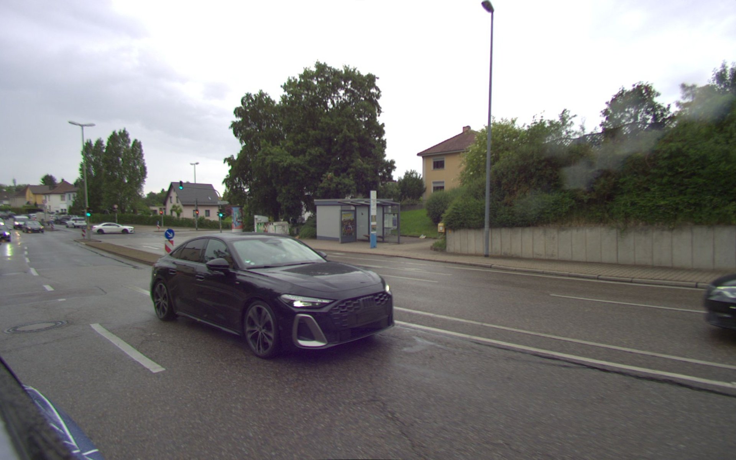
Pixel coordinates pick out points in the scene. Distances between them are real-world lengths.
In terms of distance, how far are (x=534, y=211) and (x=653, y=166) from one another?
4.09 meters

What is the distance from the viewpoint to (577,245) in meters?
13.9

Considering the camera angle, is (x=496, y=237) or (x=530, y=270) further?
(x=496, y=237)

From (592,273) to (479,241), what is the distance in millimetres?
5711

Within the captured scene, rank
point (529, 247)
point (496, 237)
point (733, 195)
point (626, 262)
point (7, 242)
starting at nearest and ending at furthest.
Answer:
point (733, 195), point (626, 262), point (529, 247), point (496, 237), point (7, 242)

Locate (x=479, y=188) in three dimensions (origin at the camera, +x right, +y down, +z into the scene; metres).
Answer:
(5.52, -1.83, 17.98)

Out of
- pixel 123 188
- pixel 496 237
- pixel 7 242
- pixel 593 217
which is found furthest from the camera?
pixel 123 188

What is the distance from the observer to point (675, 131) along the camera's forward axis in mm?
12422

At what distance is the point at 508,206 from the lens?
16270mm

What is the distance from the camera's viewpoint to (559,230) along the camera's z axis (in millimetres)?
14482

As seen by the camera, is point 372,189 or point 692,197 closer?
point 692,197

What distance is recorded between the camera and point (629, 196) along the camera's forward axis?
12.8m

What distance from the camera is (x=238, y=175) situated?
44740 mm

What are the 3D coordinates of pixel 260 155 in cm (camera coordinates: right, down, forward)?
(-1249, -869, 4697)

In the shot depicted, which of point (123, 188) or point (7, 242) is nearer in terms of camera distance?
point (7, 242)

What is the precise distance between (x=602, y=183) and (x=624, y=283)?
3842 millimetres

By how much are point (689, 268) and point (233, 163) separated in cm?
4543

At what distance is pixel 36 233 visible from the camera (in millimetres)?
49715

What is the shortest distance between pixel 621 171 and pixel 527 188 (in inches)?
140

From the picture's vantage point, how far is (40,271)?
14.9 m

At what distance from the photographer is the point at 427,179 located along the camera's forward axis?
1895 inches

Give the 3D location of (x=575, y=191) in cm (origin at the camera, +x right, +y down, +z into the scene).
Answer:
(798, -137, 1431)

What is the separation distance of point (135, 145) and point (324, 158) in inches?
2066
